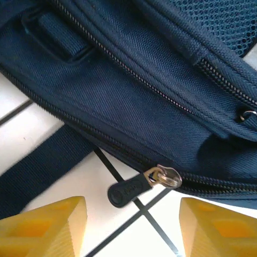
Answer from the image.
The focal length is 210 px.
Quick check: how far is the spot at (x=199, y=21) from the dark strap seen at (x=18, y=182), in centimeters?
Answer: approximately 12.5 cm
Quick check: how far is the spot at (x=97, y=144) from the spot at (x=200, y=165), in centimeters?
Answer: approximately 5.5 cm
Quick check: how far is the spot at (x=212, y=190) from the spot at (x=157, y=165), in centimeters?
Answer: approximately 2.8 cm
